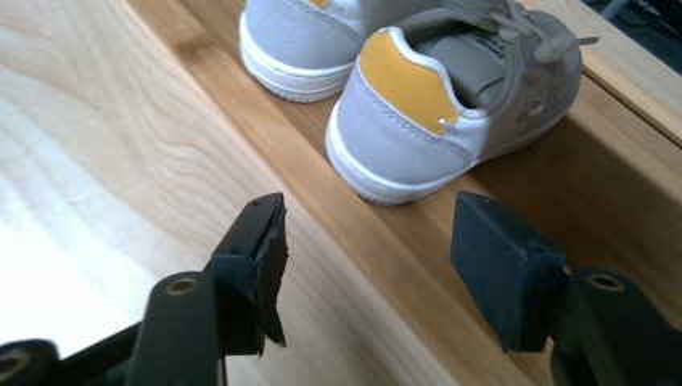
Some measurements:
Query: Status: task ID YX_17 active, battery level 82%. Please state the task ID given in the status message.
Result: The task ID is YX_17.
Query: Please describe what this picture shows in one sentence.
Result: A pair of light-coloured shoes with yellow heel patches rests on a wooden surface, with the two black jaws of an open gripper in the foreground.
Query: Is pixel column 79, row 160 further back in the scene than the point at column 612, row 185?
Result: No
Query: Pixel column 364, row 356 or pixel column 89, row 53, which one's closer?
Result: pixel column 364, row 356
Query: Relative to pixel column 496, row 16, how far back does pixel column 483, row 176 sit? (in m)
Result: 0.054
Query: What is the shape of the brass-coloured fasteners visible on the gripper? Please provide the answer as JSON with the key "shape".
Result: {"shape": "round"}
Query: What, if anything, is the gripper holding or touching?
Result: The gripper is not holding anything.
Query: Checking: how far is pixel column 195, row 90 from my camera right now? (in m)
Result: 0.180
